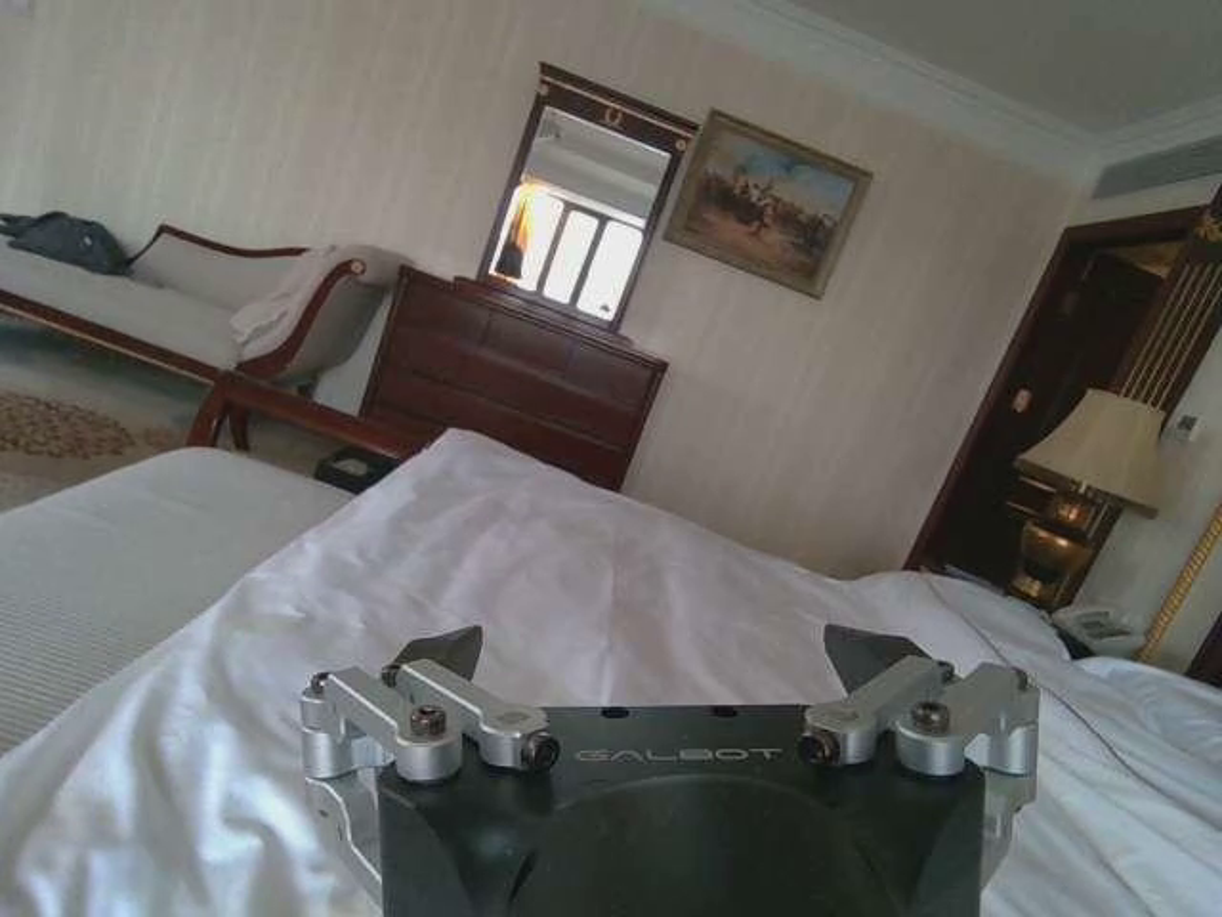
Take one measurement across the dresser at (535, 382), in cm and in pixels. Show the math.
Actual size ≈ 115.3 cm
Edges: (381, 339), (646, 414)
Apparent size = √((646 − 381)² + (414 − 339)²) = 275 px
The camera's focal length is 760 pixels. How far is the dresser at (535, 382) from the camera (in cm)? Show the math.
Distance from the camera = focal length × actual size / apparent size = 760 × 115.3 / 275 = 318.6 cm
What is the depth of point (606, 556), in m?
1.25
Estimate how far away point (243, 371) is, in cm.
286.0
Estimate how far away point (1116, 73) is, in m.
2.87
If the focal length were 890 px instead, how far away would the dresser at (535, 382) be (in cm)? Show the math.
Distance from the camera = focal length × actual size / apparent size = 890 × 115.3 / 275 = 373.2 cm
